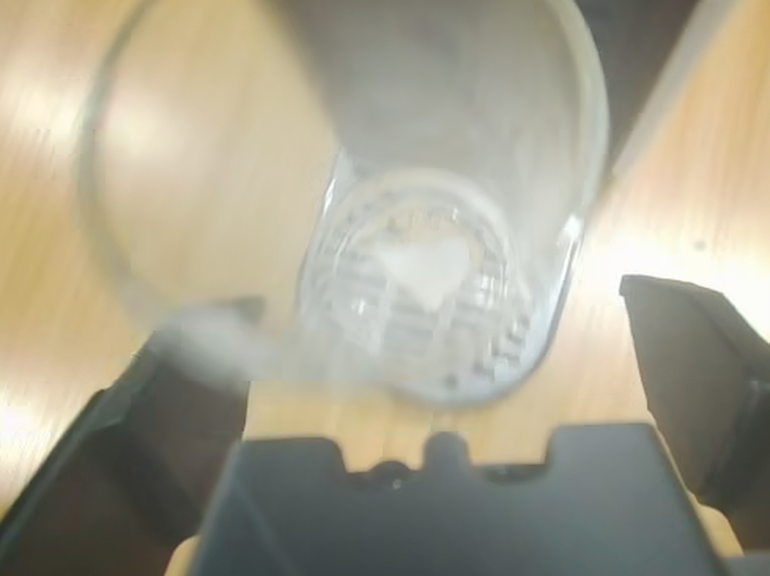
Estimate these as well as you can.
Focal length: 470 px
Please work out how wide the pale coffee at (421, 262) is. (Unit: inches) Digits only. 1
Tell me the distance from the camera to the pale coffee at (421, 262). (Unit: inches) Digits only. 6
